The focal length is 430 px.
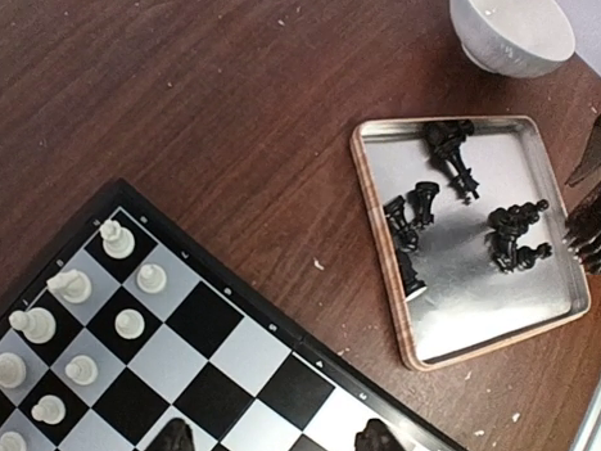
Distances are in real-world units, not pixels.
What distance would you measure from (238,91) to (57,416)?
238 mm

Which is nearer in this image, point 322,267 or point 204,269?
point 204,269

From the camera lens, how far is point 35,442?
18.4 cm

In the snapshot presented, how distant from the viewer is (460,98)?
13.18 inches

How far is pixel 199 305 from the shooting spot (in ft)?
0.749

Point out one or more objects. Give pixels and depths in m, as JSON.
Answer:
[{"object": "white bowl", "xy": [510, 17], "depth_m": 0.343}]

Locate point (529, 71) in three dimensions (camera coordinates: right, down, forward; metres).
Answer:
(0.191, -0.125, 0.309)

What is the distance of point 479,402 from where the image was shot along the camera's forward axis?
10.18 inches

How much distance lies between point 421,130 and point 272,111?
0.111 m

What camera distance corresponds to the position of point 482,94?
1.124 feet

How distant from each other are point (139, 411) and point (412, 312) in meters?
0.173

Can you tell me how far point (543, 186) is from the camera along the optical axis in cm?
32.2

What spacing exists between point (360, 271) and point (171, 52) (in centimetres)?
20.7

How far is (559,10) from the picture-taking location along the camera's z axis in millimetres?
320

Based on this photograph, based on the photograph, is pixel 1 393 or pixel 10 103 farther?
pixel 10 103

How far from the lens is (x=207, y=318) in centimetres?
22.7

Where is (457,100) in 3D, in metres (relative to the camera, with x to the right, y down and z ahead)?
(0.131, -0.102, 0.333)

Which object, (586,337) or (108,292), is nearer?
(108,292)
